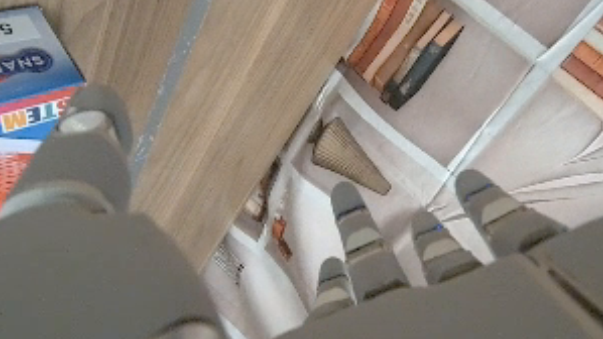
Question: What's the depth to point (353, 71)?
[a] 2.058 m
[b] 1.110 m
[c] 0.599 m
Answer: [c] 0.599 m

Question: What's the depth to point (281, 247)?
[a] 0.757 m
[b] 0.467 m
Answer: [a] 0.757 m

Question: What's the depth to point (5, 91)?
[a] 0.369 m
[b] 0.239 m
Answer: [b] 0.239 m

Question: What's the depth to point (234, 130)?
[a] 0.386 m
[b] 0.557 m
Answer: [b] 0.557 m

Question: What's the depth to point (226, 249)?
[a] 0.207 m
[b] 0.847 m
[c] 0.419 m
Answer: [b] 0.847 m

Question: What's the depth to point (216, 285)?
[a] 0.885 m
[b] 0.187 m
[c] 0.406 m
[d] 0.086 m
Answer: [a] 0.885 m

